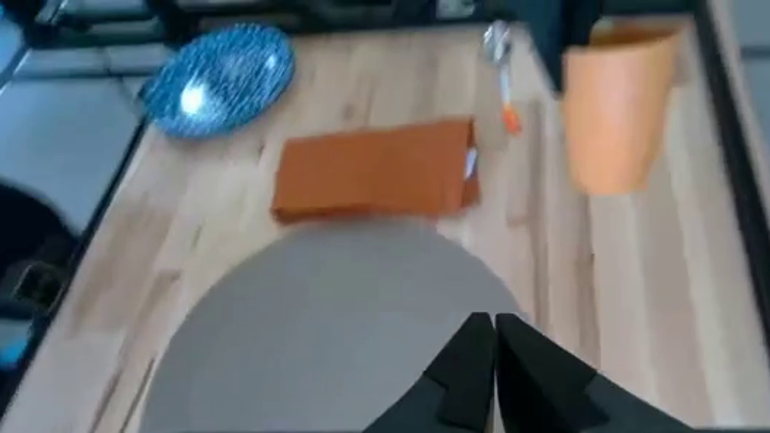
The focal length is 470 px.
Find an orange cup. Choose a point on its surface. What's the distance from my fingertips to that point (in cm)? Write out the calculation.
Where the fingertips would meet: pixel (490, 336), depth ≈ 10.9 cm
Orange cup: pixel (619, 69), depth ≈ 28.5 cm
Ahead = object depth − fingertip depth = 28.5 − 10.9 = 17.6 cm
Right of the fingertips ≈ 9.5 cm
Down from the fingertips ≈ -13.1 cm
Straight-line distance = √(ahead² + right² + down²) = √(17.6² + 9.5² + (-13.1)²) = 23.9 cm
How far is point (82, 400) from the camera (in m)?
0.47
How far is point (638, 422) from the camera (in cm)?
6.0
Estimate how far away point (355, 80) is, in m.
0.63
